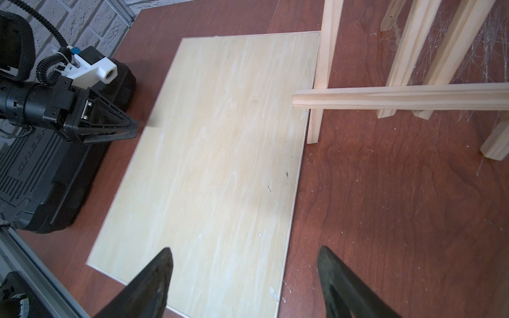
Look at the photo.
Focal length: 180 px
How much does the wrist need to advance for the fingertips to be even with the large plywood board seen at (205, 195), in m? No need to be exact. 0.17 m.
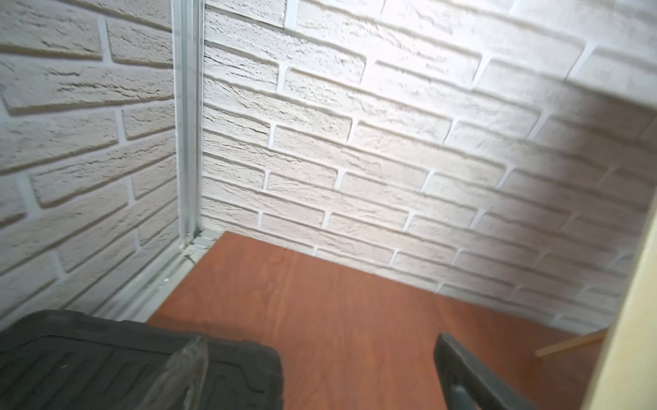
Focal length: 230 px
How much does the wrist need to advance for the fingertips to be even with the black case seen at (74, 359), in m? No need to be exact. 0.07 m.
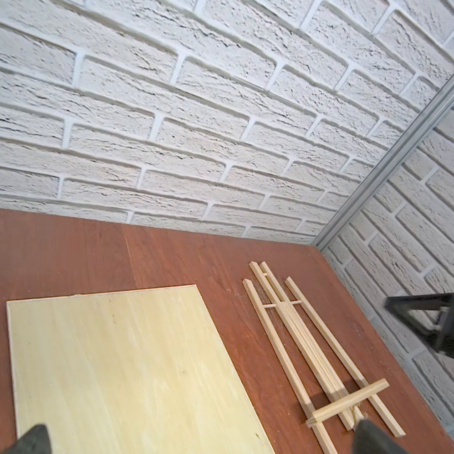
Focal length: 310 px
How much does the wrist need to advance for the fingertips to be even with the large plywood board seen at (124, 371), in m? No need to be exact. 0.24 m.
